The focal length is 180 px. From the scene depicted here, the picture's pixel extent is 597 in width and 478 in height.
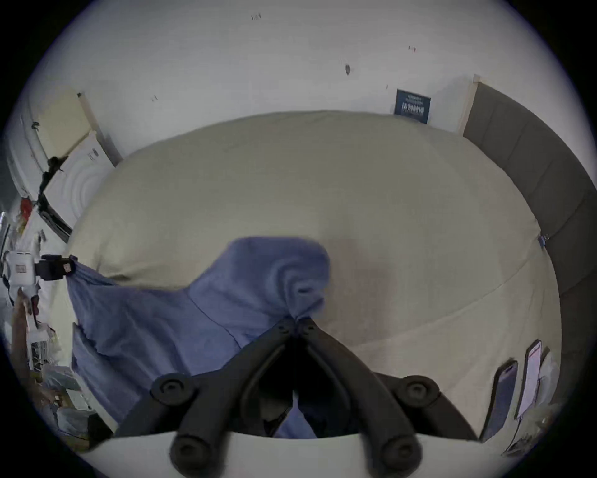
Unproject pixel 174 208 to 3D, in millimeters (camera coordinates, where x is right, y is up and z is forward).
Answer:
(-276, 68, 326)

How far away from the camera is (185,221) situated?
0.299 meters

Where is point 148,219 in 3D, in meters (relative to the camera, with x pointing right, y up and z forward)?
(-0.358, 0.047, 0.319)

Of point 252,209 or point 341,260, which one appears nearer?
point 341,260

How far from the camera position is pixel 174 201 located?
0.339m

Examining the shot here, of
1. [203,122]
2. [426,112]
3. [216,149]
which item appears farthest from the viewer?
[203,122]

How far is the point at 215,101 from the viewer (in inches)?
23.85

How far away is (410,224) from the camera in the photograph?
9.81 inches

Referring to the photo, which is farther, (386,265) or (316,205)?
(316,205)

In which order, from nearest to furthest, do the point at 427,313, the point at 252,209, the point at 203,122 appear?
1. the point at 427,313
2. the point at 252,209
3. the point at 203,122

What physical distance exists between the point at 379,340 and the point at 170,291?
0.977 feet

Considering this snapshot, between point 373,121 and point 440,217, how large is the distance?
46.8 cm

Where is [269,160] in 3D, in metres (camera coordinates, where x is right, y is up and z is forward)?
(-0.068, 0.182, 0.381)

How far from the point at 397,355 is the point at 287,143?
49.6cm

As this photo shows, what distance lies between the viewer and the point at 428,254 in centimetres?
21.8

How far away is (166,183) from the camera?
396 mm

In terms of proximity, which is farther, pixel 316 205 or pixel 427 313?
pixel 316 205

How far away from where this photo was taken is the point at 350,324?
18.5 centimetres

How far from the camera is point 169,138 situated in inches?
29.12

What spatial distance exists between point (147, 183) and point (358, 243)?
0.647m

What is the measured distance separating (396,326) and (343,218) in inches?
6.76

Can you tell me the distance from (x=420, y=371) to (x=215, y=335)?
25.3cm

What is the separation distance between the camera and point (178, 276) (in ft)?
0.770
